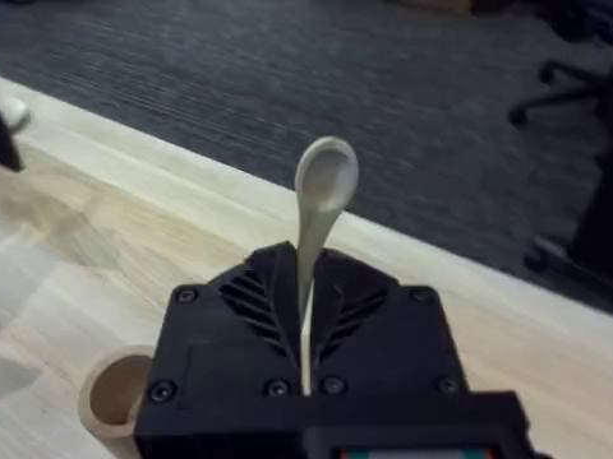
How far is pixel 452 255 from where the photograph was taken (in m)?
0.406

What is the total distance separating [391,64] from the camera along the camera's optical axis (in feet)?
7.827

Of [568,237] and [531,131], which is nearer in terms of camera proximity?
[568,237]

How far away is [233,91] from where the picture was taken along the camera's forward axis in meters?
2.336

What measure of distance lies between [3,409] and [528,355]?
0.380 metres

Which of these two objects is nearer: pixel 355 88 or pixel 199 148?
pixel 199 148

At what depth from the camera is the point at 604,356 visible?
33.6cm

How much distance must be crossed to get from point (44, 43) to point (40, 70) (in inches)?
14.98

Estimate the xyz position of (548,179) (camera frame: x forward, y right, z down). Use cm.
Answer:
(171.2, 88.2, -18.5)

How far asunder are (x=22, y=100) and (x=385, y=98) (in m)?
1.769

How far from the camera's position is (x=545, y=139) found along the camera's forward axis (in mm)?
1871

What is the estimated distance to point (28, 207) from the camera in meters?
0.485

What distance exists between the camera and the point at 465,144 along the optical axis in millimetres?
1886

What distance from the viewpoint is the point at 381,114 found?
2.086m

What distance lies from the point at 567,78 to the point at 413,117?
2.553ft

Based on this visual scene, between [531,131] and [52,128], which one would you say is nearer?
[52,128]

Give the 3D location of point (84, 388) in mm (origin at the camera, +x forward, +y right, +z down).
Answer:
(282, -134, 96)
